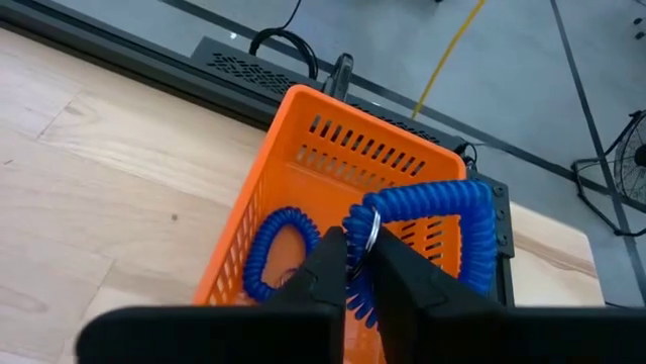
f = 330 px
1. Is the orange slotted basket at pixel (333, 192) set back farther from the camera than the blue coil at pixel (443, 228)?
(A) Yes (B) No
A
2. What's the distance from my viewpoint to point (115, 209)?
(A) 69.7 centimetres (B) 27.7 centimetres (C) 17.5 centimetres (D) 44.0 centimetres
C
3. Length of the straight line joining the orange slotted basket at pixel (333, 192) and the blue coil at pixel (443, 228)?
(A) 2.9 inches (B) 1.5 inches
A
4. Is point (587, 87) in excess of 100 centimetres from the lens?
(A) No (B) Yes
B
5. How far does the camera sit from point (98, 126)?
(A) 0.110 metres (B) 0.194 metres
B
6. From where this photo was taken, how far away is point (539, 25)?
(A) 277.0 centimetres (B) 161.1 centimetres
A
